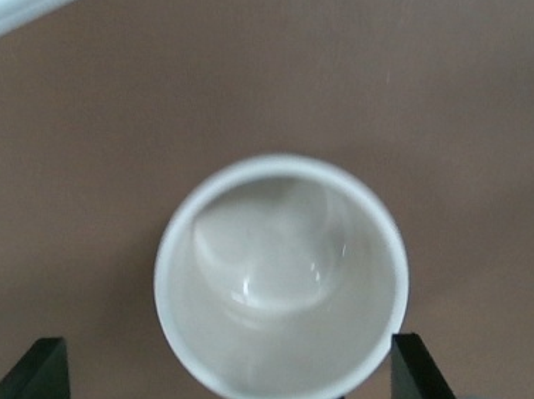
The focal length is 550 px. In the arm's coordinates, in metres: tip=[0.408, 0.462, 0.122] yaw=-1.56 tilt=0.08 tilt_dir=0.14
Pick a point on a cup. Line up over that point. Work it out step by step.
Cup: pixel (282, 282)
Where the gripper would land: (247, 250)
Offset right in the image ~ 0.018 m
Offset up in the image ~ -0.017 m
Image right, in the arm's axes = (cos(yaw), sin(yaw)) = (cos(-1.56), sin(-1.56)) = (0.011, -1.000)
Image up, in the arm's axes = (-sin(yaw), cos(yaw)) = (1.000, 0.011)
Move = offset right * image right + offset up * image up = 0.018 * (0.011, -1.000) + (-0.017) * (1.000, 0.011) = (-0.017, -0.018) m
Target = tip + move = (0.408, 0.462) + (-0.017, -0.018) = (0.391, 0.444) m
Length of the move = sqrt((-0.017)**2 + (-0.018)**2) = 0.025 m
Lined up before moving (within 0.02 m)? 0.025 >= 0.02, so no
